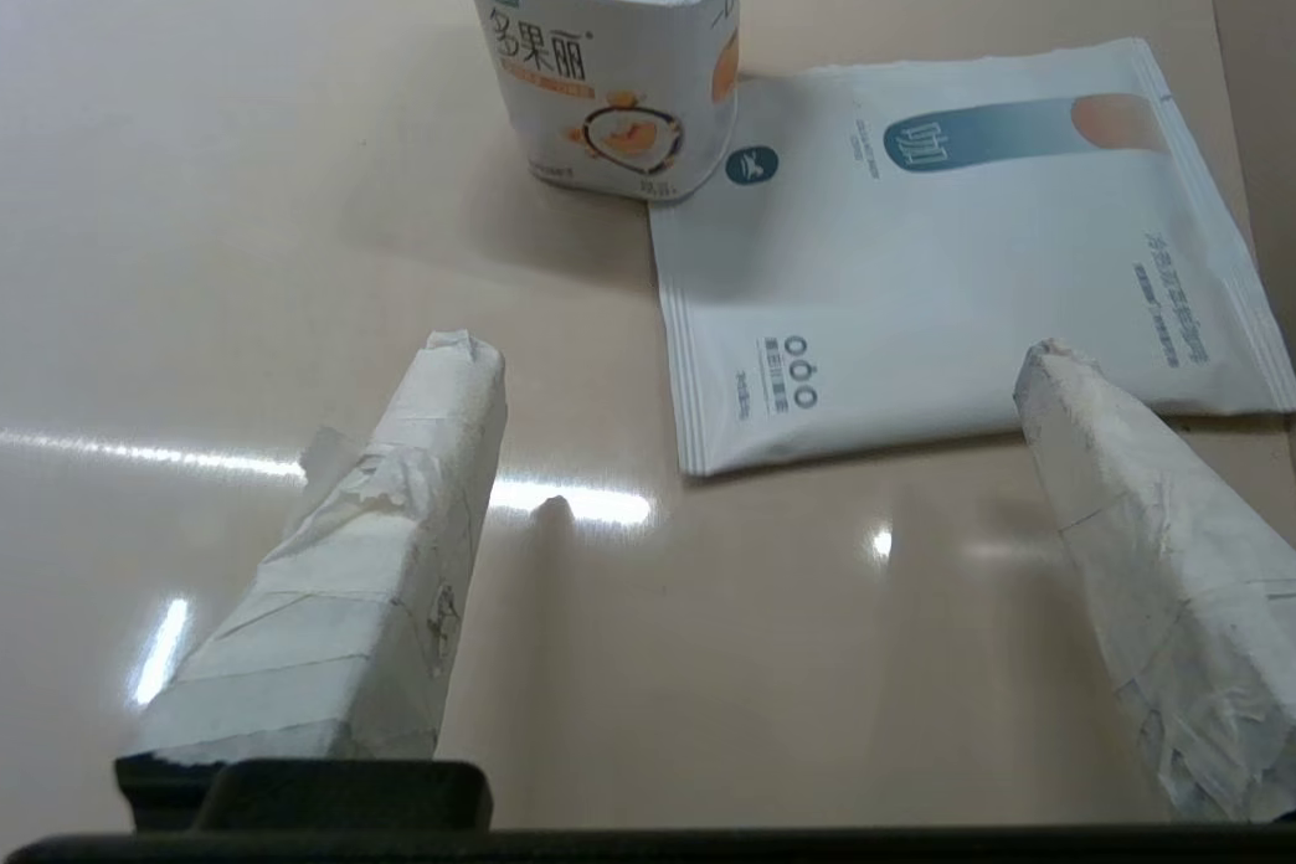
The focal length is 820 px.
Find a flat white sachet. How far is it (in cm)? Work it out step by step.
Position in the image: (954, 243)
Edges: (657, 283), (1233, 221)
Size in pixels = √((1233 − 657)² + (283 − 221)²) = 579 px
Real size ≈ 12.3 cm
Distance = focal length × real size / size in pixels = 820 × 12.3 / 579 = 17.4 cm
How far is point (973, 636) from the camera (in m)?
0.145
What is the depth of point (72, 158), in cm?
18.7
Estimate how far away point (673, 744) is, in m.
0.138
